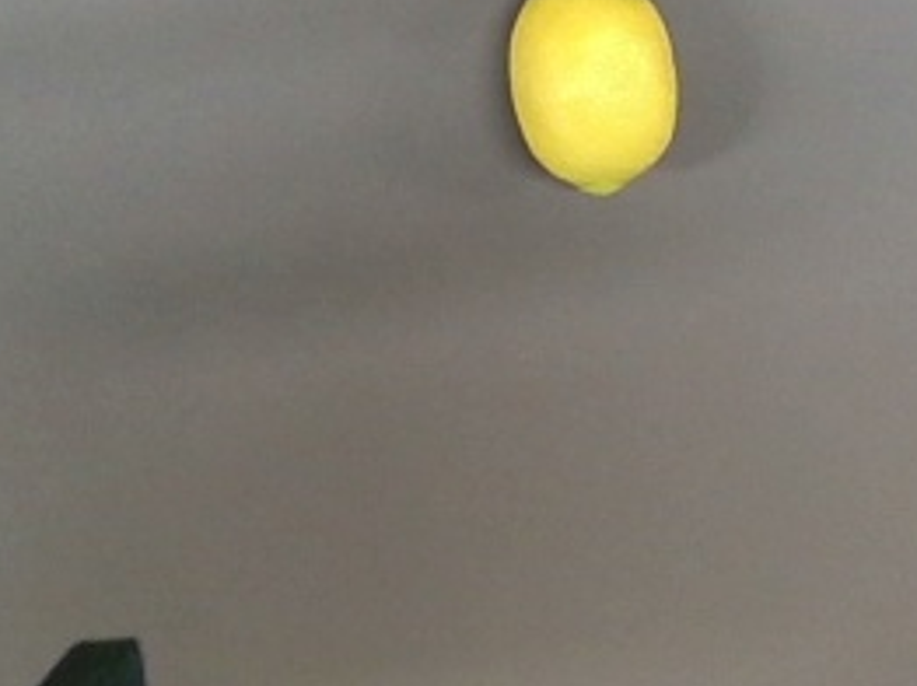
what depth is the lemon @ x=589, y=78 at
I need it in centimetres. 49.6 cm
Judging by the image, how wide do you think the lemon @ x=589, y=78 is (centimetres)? 7.8 cm
